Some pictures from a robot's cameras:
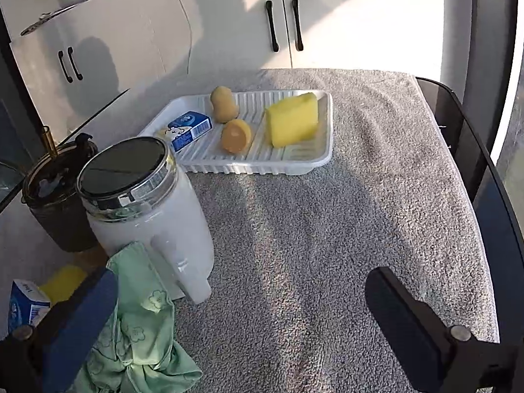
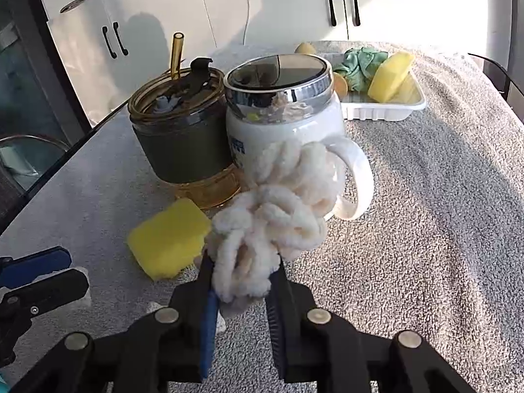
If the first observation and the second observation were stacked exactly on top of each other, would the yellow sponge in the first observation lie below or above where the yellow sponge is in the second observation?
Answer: Above
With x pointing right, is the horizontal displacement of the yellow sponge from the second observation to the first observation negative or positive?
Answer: Positive
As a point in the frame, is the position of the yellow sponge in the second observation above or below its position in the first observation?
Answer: Below
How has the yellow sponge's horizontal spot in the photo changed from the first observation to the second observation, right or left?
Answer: Left
